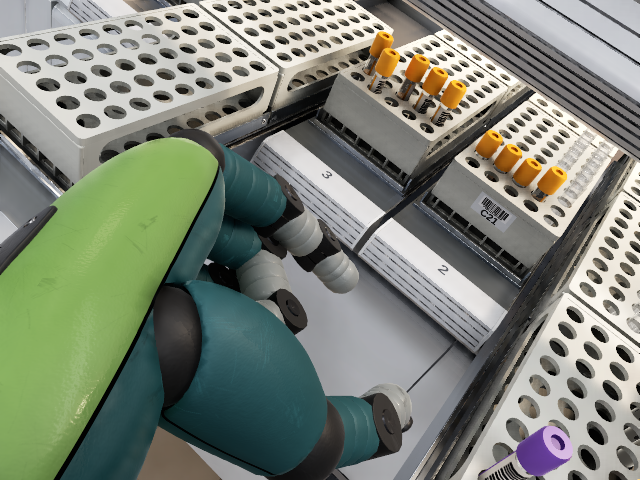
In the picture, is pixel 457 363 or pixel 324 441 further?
pixel 457 363

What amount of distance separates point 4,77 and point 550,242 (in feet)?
1.386

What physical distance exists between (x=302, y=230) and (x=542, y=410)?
220 mm

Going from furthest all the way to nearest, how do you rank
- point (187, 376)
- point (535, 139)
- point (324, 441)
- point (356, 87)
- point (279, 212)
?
point (535, 139), point (356, 87), point (279, 212), point (324, 441), point (187, 376)

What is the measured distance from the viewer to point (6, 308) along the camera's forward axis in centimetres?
8.1

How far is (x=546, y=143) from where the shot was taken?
557 mm

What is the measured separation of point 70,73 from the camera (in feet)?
1.248

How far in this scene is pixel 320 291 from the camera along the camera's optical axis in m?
0.593

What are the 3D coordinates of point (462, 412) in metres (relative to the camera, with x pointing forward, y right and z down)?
(0.376, 0.097, 0.117)

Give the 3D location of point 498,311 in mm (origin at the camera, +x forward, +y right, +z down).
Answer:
(459, 148, 59)

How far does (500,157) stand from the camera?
0.481 meters

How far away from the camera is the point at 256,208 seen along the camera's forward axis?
16.4cm

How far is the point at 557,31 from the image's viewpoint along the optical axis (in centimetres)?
30.5

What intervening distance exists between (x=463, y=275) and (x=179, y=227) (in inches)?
15.65

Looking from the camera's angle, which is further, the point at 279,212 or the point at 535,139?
the point at 535,139

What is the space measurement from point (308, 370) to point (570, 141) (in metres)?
0.551

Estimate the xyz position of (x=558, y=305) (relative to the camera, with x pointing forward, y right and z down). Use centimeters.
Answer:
(39.3, 17.0, 4.7)

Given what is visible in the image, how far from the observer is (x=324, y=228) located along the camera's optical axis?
0.199 m

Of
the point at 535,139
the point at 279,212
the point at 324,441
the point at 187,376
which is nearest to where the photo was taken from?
the point at 187,376

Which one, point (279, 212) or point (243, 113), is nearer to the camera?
point (279, 212)

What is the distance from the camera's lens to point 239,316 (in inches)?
4.03

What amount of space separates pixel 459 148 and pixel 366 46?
0.487 ft

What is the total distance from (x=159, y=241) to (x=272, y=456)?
49mm
